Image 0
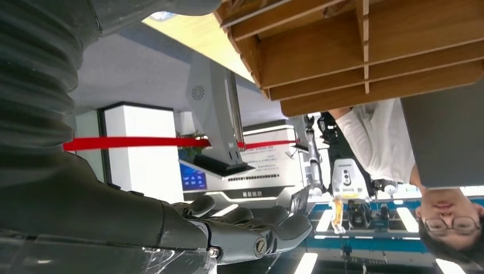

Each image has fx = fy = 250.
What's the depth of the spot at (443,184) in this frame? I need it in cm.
27.4
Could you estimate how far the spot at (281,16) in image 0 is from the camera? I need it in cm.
18.9
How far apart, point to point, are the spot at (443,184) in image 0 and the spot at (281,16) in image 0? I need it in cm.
25.9
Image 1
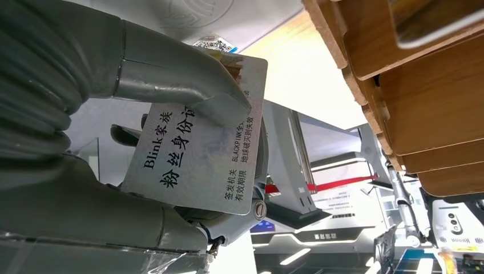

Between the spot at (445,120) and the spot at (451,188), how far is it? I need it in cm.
6.6
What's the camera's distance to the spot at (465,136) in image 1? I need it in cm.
12.9
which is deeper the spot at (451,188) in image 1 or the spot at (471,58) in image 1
spot at (451,188) in image 1
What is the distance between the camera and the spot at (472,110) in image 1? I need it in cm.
13.1
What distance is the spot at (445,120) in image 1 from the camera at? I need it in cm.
13.6
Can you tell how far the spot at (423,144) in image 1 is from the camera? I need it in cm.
13.9
